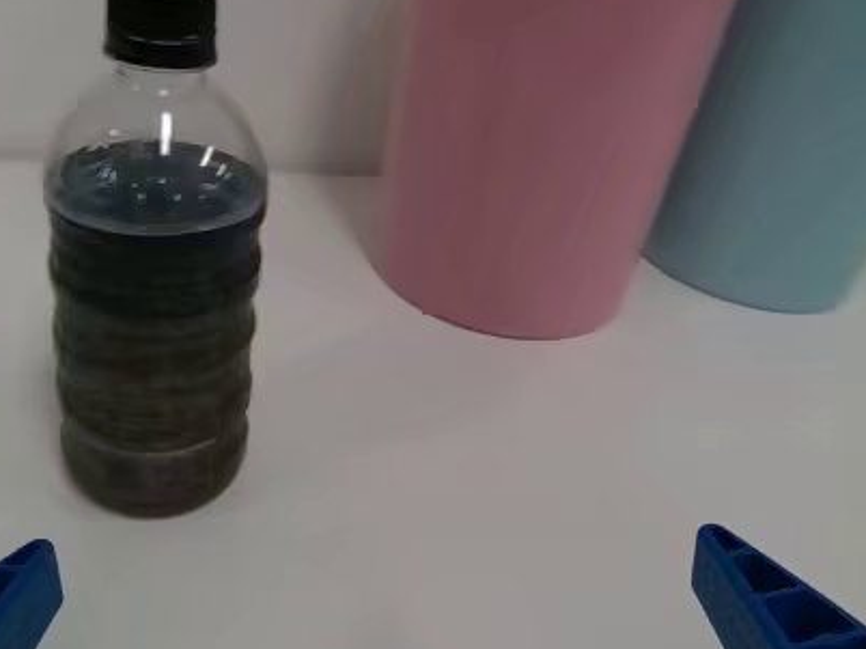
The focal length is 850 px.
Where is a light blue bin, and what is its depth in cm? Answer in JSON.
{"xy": [800, 100], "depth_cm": 43.3}
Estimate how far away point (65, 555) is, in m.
0.279
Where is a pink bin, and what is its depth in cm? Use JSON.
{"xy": [559, 78], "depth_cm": 36.2}
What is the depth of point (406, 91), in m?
0.418
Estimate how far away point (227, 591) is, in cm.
27.4
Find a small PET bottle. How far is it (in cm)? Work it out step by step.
Pixel: (158, 253)
Edges: (50, 242), (261, 242)
Size in the image = 261 − 50 = 211 px
True size ≈ 6.4 cm
Distance from the camera = focal length × true size / size in the image = 850 × 6.4 / 211 = 25.8 cm
